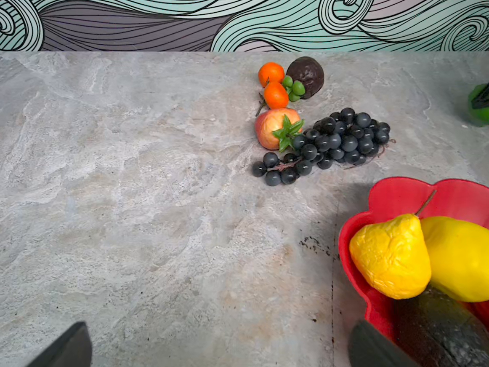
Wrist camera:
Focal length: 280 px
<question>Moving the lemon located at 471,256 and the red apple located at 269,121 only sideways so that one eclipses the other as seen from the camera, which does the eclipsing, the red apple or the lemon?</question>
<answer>the lemon</answer>
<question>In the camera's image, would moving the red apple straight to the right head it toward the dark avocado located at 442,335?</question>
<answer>yes</answer>
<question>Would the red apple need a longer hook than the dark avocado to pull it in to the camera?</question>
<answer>yes</answer>
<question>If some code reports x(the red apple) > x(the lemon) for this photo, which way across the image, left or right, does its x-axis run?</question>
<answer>left</answer>
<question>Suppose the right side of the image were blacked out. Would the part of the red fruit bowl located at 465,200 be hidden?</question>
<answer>yes</answer>
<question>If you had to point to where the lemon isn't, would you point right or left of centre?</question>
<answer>left</answer>
